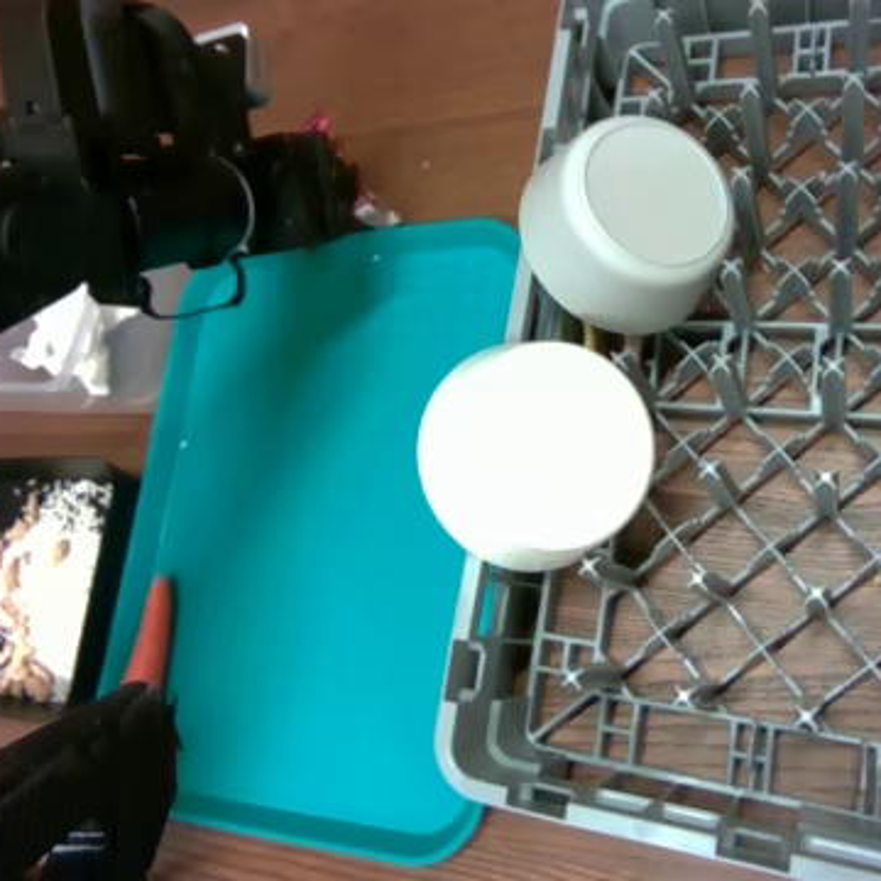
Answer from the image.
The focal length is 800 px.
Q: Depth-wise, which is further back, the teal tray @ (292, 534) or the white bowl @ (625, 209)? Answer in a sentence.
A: Of the teal tray @ (292, 534) and the white bowl @ (625, 209), the more distant from the viewpoint is the teal tray.
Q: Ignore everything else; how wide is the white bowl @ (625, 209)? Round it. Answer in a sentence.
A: Edge to edge, the white bowl @ (625, 209) spans 4 inches.
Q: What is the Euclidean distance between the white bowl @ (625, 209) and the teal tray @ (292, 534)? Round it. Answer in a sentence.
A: The straight-line distance between the white bowl @ (625, 209) and the teal tray @ (292, 534) is 12 inches.
